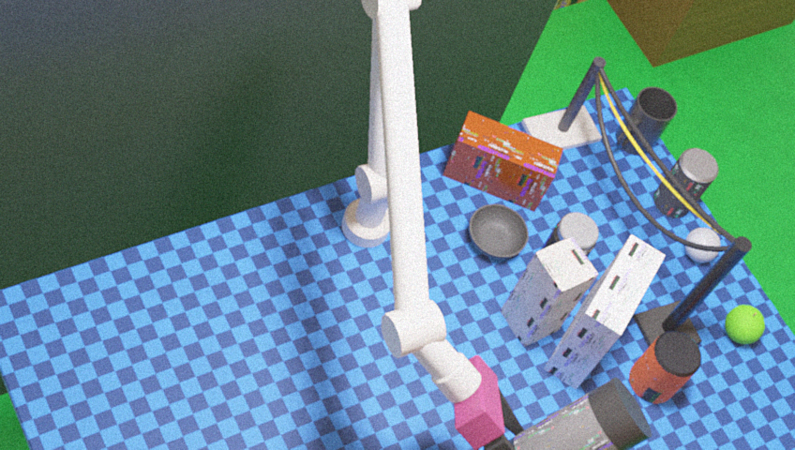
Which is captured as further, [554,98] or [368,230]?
[554,98]

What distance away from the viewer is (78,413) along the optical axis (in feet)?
5.522

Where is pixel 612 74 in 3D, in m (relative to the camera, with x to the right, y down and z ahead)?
(0.603, -0.422, 3.455)

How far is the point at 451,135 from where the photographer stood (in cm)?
259.2

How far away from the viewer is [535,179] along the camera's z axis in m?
1.939

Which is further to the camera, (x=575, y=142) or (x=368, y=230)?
(x=575, y=142)

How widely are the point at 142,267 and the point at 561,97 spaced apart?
5.935 feet

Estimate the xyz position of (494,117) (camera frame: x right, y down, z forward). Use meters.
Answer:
(0.206, -0.228, 2.617)

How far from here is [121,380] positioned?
172.0 centimetres

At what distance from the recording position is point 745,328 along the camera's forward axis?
1919mm

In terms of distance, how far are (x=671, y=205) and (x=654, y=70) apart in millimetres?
1546

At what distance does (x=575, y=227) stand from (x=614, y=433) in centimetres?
38.2

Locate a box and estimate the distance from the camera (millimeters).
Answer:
[605, 312], 1711 millimeters

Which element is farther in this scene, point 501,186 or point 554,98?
point 554,98

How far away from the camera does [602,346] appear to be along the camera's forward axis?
1741 millimetres

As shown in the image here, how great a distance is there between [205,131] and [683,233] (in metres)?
0.828

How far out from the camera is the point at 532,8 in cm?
229.5

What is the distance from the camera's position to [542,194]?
1965 mm
